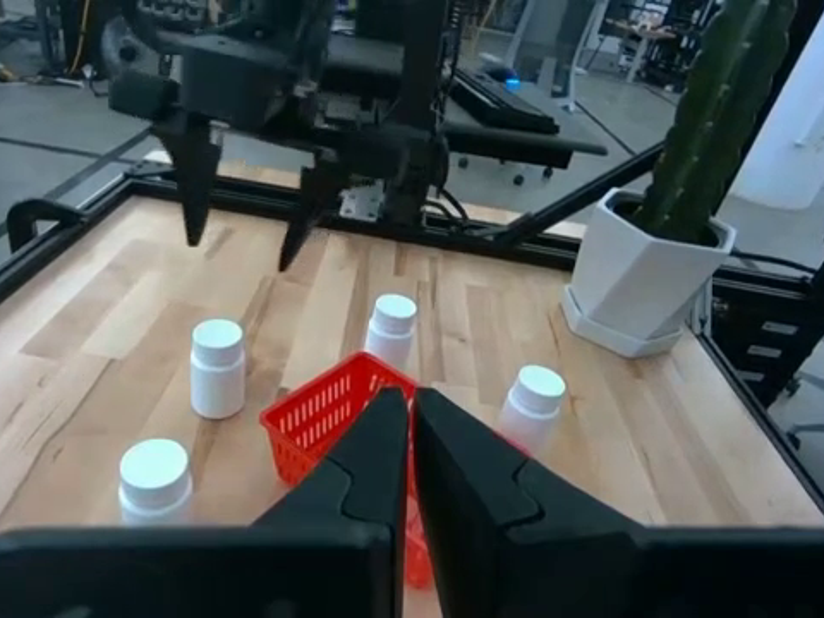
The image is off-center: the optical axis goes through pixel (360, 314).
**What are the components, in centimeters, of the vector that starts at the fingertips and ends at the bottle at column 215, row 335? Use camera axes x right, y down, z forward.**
(-11.6, -0.3, 29.6)

